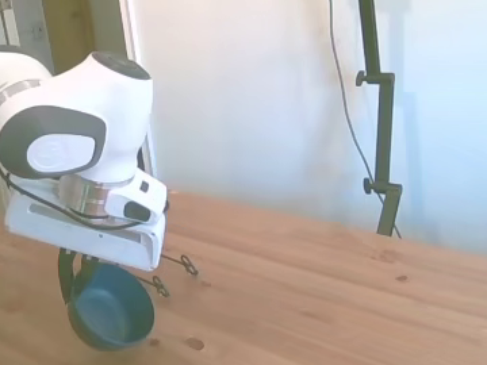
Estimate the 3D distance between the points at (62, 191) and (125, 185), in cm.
7.2
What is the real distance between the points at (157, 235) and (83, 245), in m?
0.097
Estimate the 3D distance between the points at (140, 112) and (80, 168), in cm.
8.6
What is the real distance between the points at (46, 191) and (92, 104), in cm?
15.3
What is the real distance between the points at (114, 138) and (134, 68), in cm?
7.8
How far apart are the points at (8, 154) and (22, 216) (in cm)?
16.5
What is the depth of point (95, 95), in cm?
54.1
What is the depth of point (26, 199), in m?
0.639
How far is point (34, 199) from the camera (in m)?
0.637
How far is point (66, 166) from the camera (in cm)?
53.6
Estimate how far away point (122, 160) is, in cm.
59.0
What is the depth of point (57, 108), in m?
0.518
